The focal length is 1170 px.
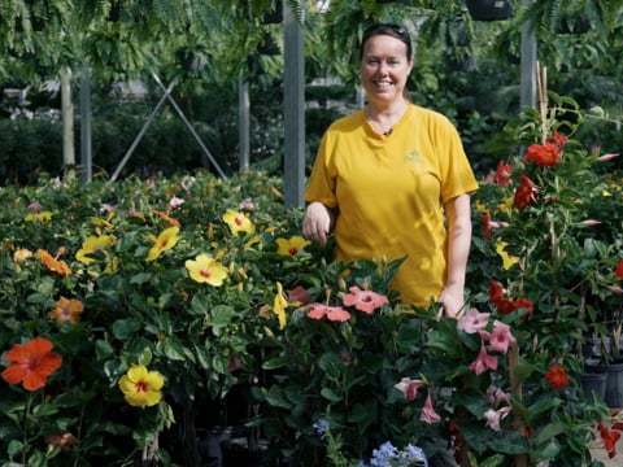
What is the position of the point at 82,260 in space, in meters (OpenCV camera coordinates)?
(-0.55, 0.06, 2.83)

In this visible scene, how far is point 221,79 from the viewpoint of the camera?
12760mm

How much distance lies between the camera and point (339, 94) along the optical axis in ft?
56.6

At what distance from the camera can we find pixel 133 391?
2.49 meters

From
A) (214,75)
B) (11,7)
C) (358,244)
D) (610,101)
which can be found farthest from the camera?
(610,101)

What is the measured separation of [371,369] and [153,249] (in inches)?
23.6

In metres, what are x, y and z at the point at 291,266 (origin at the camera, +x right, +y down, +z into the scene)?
(-0.05, 0.09, 3.08)

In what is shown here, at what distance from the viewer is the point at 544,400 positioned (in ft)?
7.73

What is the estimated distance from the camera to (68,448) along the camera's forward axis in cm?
255

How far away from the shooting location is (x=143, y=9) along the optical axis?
4006 mm

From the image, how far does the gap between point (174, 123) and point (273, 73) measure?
20.9ft

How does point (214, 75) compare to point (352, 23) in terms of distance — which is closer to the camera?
point (352, 23)

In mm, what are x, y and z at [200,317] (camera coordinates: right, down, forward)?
(-248, 187, 2635)

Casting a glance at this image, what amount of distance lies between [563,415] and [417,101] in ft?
46.9

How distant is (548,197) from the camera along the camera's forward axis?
2.99 meters

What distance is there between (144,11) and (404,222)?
1.50 meters

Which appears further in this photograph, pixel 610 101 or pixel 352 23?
pixel 610 101

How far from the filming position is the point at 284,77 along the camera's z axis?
5.37 metres

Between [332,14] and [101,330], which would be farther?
[332,14]

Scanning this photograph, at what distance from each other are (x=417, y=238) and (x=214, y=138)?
47.7ft

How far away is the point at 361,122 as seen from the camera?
3031 mm

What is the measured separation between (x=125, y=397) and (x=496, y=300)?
83cm

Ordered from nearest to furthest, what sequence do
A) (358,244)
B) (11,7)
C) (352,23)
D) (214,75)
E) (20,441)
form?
1. (20,441)
2. (358,244)
3. (11,7)
4. (352,23)
5. (214,75)
